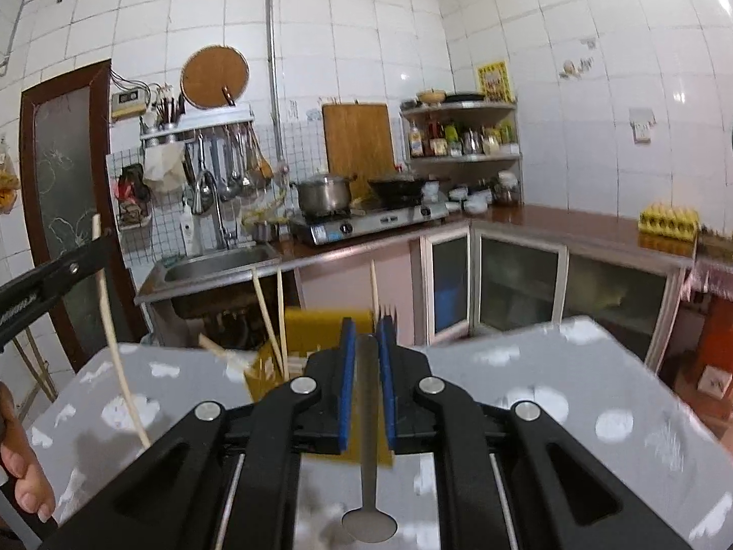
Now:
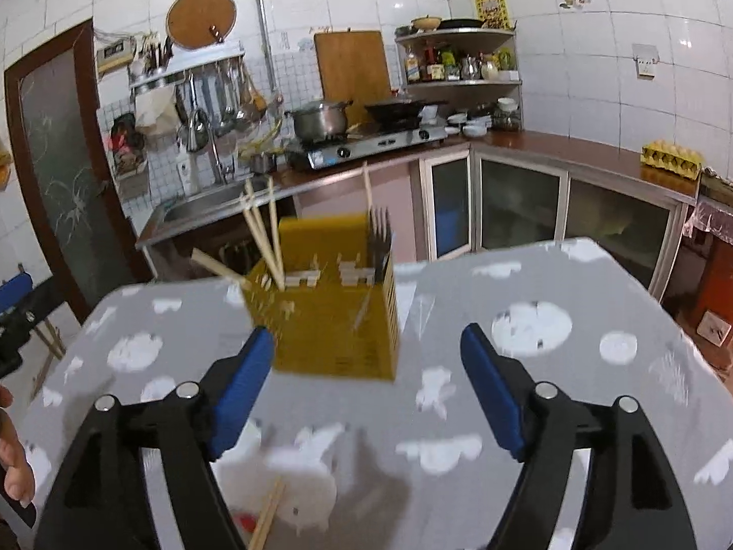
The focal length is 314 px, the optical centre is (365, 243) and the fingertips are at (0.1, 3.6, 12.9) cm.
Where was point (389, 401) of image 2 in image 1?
[386, 486]
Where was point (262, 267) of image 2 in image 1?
[265, 352]
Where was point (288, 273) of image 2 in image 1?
[292, 361]
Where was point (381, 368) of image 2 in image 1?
[379, 454]
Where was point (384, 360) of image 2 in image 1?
[382, 446]
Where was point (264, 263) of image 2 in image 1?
[269, 348]
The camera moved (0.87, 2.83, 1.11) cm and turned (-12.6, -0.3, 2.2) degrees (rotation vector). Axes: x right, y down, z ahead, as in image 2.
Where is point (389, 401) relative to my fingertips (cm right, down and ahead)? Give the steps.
In image 1: (386, 486)
Lens distortion: too large to triangulate
Depth by eye ≈ 29.8 cm
Right of the camera ≈ 2.5 cm
Down from the camera ≈ 16.6 cm
From the fingertips = (right, down, depth) − fingertips = (2.5, 16.6, 29.8) − (0.1, 3.6, 12.9) = (2.4, 13.0, 16.9) cm
Between the fingers? no
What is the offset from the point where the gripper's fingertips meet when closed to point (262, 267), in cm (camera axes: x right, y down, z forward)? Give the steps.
In image 1: (265, 352)
Lens distortion: too large to triangulate
Depth by eye ≈ 34.4 cm
Right of the camera ≈ -11.8 cm
Down from the camera ≈ 2.8 cm
From the fingertips = (right, down, depth) − fingertips = (-11.8, 2.8, 34.4) − (0.1, 3.6, 12.9) = (-11.9, -0.8, 21.5) cm
Between the fingers? no
